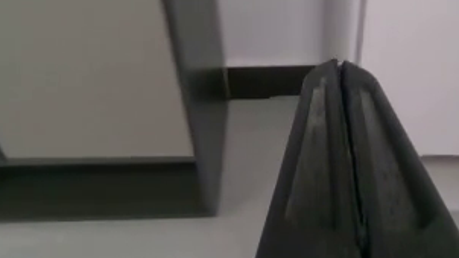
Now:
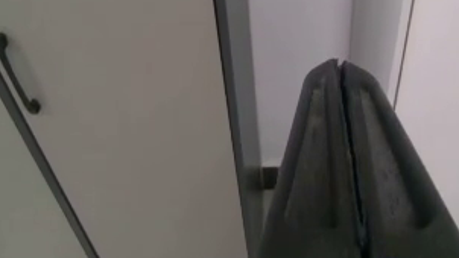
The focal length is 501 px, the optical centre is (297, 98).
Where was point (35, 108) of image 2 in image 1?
out of view
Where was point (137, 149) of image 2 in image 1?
out of view
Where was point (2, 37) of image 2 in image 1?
out of view
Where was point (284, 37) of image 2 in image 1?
out of view
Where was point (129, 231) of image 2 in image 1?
[26, 92]
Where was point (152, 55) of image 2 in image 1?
out of view
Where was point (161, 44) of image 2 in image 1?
out of view
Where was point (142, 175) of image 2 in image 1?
out of view
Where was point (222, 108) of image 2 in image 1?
out of view
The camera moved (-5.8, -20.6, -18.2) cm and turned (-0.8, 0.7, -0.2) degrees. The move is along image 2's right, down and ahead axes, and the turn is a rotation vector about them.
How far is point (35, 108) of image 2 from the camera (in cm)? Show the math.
In image 1: out of view, so can't triangulate
Depth by eye ≈ 53.9 cm
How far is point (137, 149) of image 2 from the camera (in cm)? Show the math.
In image 1: out of view, so can't triangulate
Depth by eye ≈ 59.5 cm
